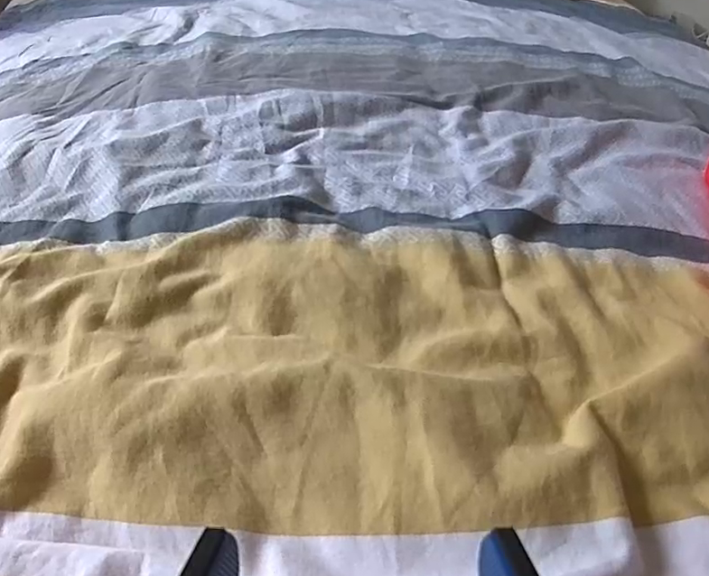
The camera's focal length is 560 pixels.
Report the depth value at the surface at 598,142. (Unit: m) ~0.408 metres.
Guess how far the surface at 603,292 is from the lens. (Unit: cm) ~27.0 centimetres.
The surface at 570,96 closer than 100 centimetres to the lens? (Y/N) Y.
